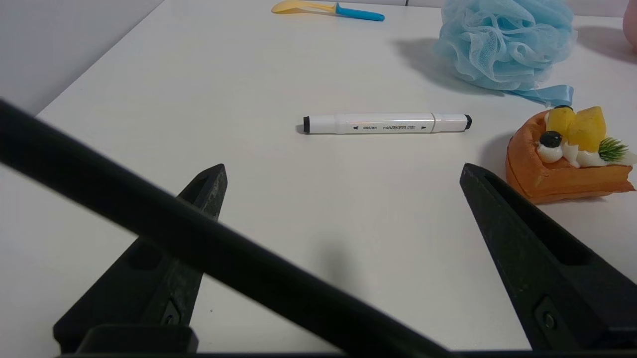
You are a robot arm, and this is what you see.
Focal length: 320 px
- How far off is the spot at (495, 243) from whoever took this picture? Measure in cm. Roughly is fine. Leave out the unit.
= 10
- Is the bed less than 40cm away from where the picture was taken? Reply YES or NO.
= Not found.
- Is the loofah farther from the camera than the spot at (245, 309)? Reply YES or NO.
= YES.
